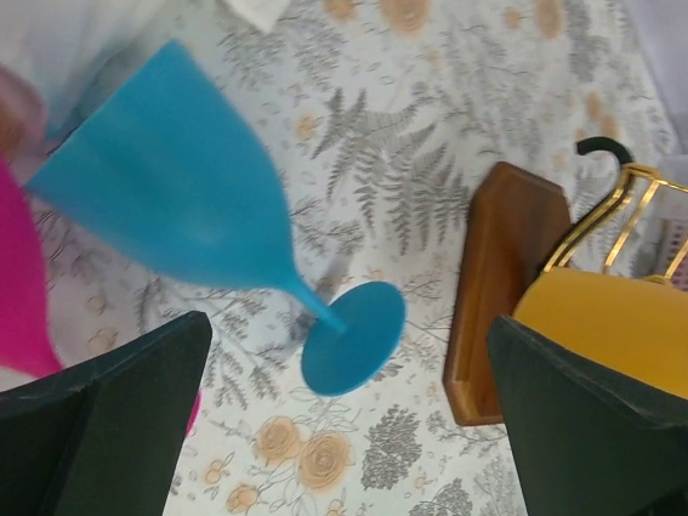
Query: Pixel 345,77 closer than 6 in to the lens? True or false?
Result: false
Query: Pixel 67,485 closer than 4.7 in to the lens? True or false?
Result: true
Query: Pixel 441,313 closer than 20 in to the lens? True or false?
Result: true
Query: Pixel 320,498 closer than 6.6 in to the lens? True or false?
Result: false
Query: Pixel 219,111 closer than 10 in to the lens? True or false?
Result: true
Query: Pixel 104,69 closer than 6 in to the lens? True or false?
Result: false
